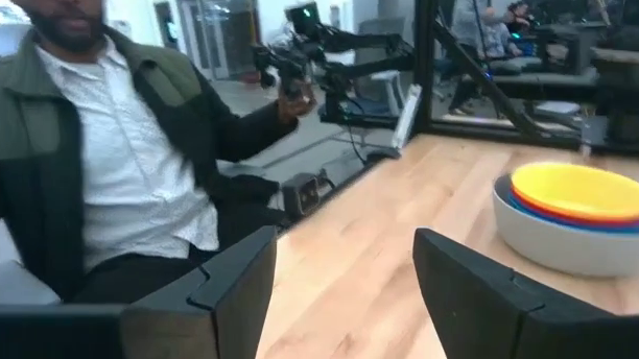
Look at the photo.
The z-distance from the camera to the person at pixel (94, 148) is 63.3 cm.
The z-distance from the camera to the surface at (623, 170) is 52.7 cm.
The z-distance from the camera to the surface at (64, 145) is 60.0 cm.
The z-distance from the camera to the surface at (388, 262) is 36.7 cm.
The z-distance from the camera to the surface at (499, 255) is 36.2 cm.
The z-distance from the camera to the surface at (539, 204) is 32.2 cm.
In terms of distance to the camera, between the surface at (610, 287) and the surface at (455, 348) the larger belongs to the surface at (610, 287).
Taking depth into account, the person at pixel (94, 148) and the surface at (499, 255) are 68.9 cm apart.
